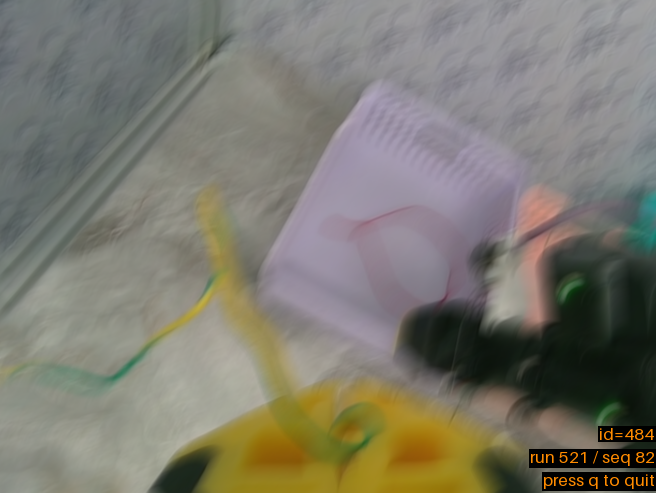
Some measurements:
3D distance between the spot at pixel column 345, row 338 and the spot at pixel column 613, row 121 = 48.9 cm
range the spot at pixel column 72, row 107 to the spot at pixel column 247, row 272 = 25.7 cm
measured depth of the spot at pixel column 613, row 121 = 57.9 cm
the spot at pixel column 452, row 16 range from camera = 54.7 cm
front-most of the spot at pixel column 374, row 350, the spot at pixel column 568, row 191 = the spot at pixel column 374, row 350
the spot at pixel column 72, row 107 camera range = 45.5 cm
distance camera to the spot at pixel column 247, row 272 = 48.3 cm
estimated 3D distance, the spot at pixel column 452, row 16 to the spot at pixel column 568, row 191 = 35.3 cm
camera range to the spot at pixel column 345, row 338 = 45.5 cm
